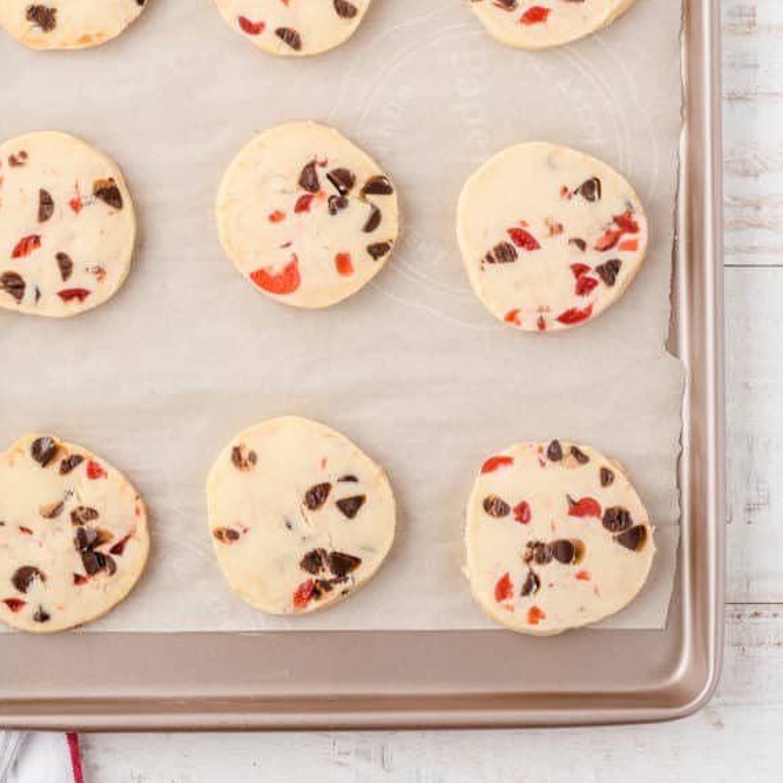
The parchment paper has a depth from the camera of 29.2 in.
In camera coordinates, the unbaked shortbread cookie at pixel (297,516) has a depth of 28.6 in.
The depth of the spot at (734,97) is 30.1 in.
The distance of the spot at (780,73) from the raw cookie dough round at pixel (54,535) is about 12.5 in.
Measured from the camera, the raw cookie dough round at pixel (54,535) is 28.5 in away.
